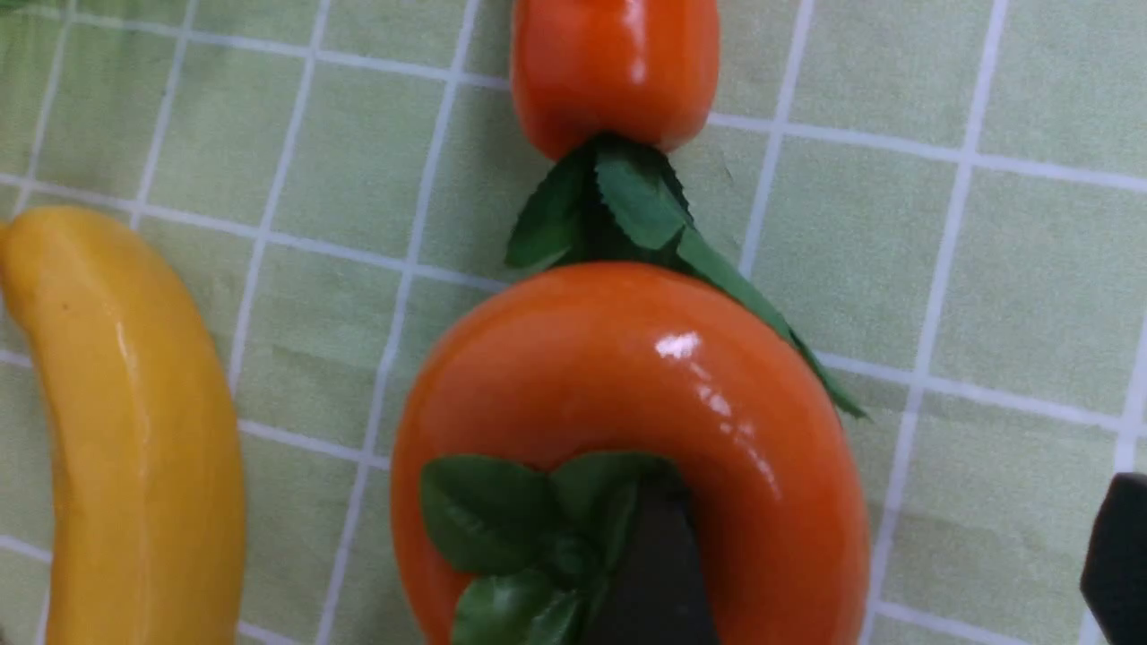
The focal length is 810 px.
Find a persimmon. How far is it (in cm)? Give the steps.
Pixel: (611, 356)
Edges: (392, 453), (849, 453)
Size in pixels = 849 − 392 = 457 px
Actual size ≈ 7.1 cm
Distance from the camera = focal length × actual size / size in pixels = 810 × 7.1 / 457 = 12.6 cm
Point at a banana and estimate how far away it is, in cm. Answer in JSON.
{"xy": [97, 298], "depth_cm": 17.7}
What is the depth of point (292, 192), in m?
0.214
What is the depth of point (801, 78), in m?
0.185
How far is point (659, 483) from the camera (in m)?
0.110
